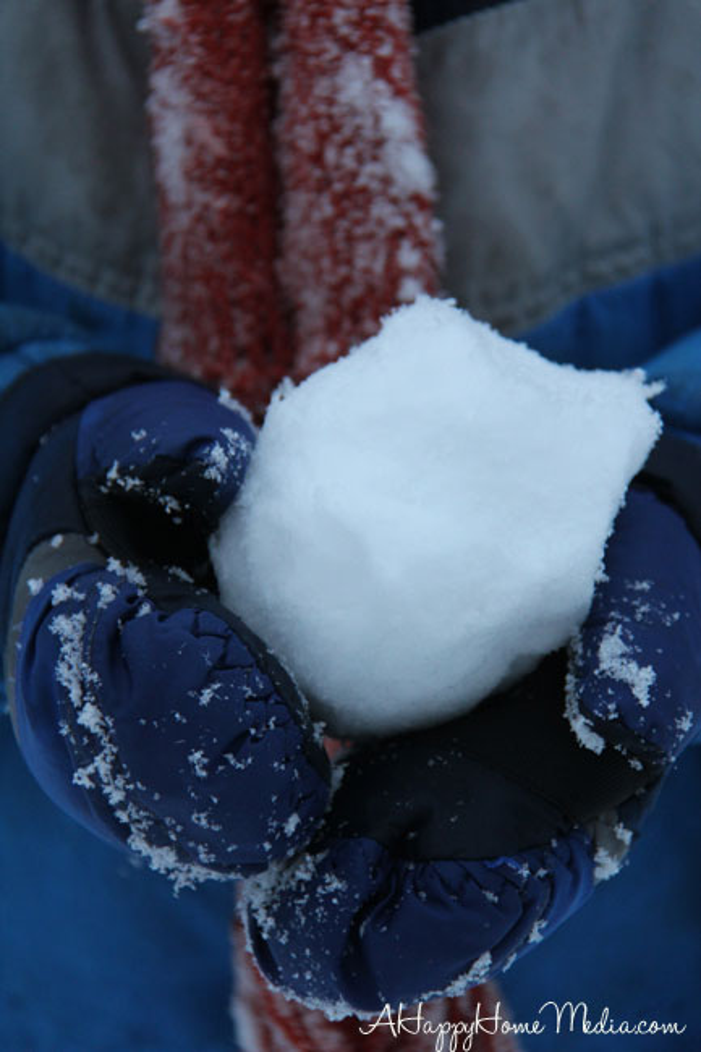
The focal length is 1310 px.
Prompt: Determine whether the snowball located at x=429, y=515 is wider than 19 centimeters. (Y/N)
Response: N.

